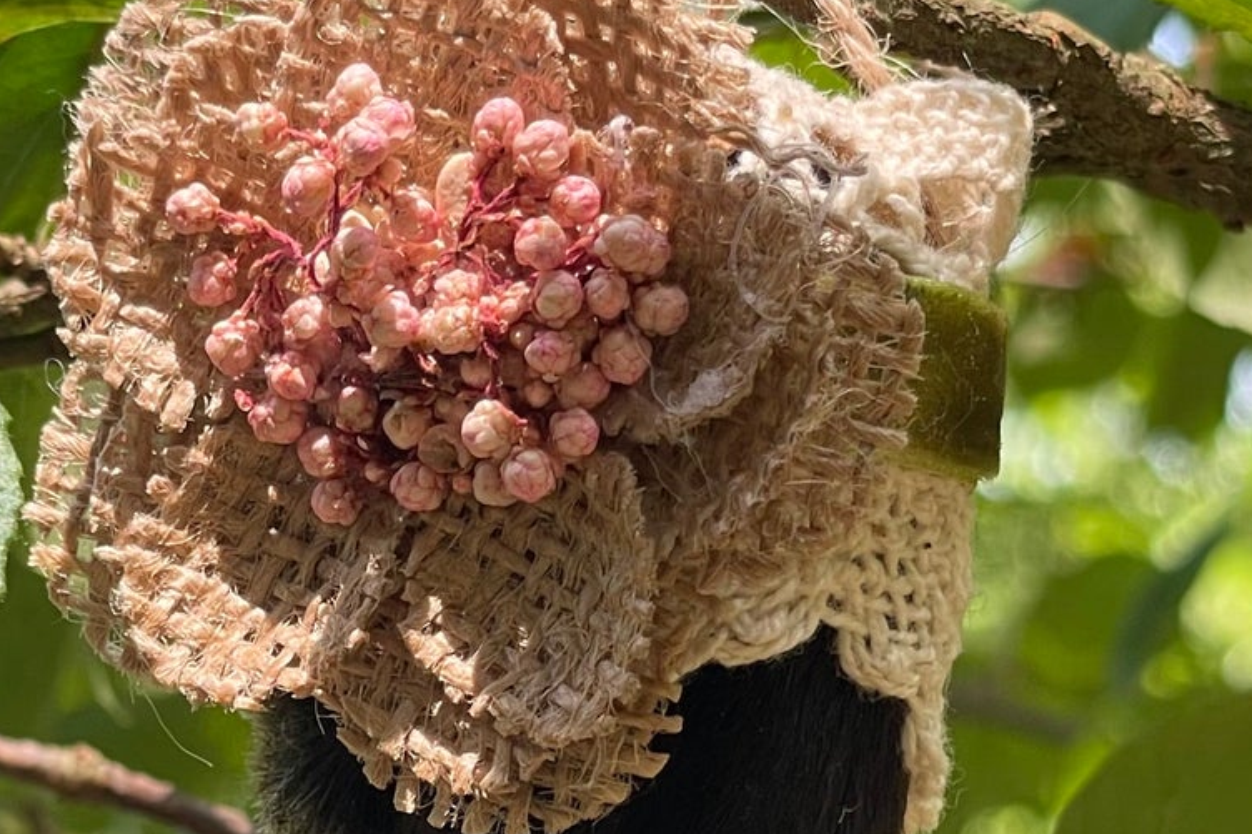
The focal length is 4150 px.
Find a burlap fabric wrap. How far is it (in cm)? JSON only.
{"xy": [683, 453], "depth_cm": 30.9}
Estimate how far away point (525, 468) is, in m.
0.305
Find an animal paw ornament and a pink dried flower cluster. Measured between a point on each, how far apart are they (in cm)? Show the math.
Animal paw ornament: pixel (551, 605), depth: about 30.4 cm
Pink dried flower cluster: pixel (428, 298), depth: about 30.6 cm
Gap across the image: about 2.4 cm
Depth gap = 30.6 - 30.4 = 0.2 cm
Distance = sqrt(gap across the image^2 + depth gap^2) = sqrt(2.4^2 + 0.2^2) = 2.4 cm
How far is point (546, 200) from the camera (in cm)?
30.8
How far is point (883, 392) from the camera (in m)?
0.303
